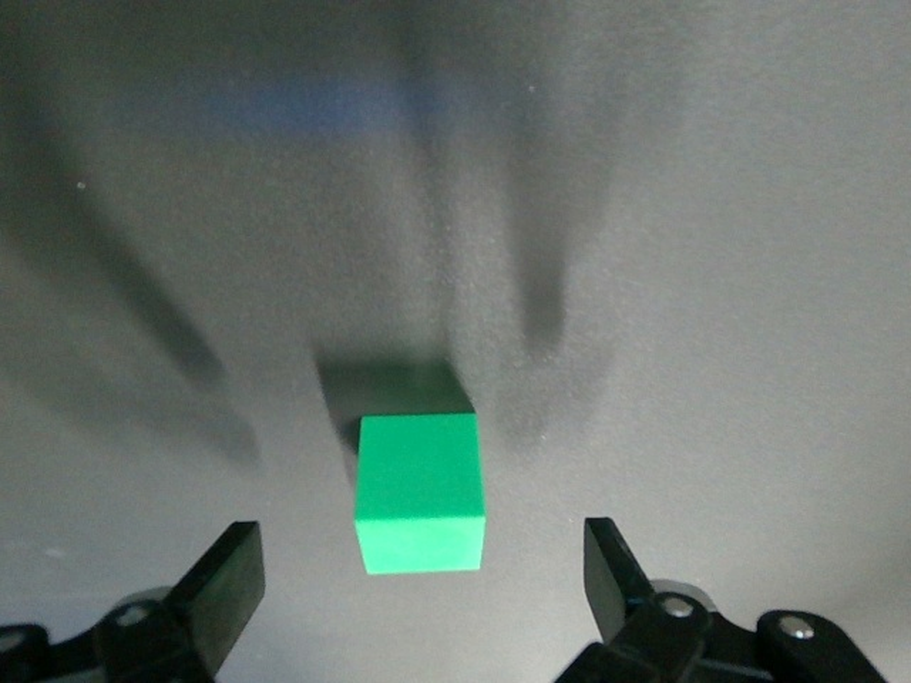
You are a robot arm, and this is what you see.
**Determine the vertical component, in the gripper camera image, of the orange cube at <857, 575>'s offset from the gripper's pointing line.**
Not found.

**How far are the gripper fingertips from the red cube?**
No red cube in this image.

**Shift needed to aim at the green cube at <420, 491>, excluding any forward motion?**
Left 0.0cm, up 2.4cm.

